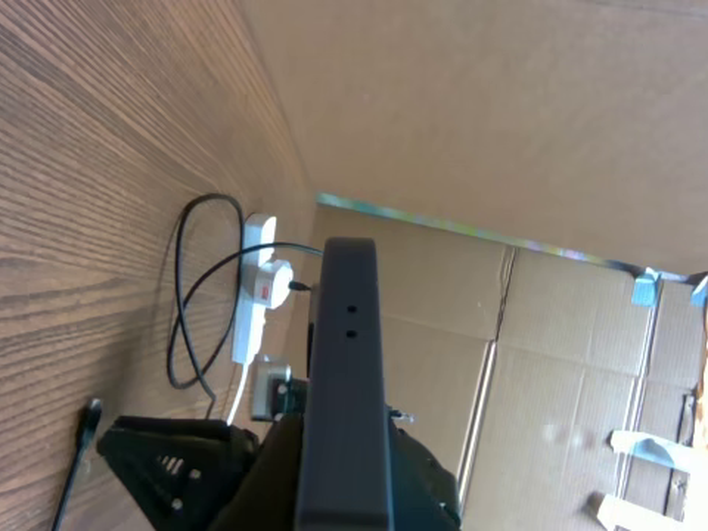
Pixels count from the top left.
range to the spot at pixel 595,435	1.037 metres
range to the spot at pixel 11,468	0.242 metres
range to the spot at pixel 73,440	0.297 metres
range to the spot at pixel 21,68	0.196 metres
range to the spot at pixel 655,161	0.583 metres
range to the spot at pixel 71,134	0.237 metres
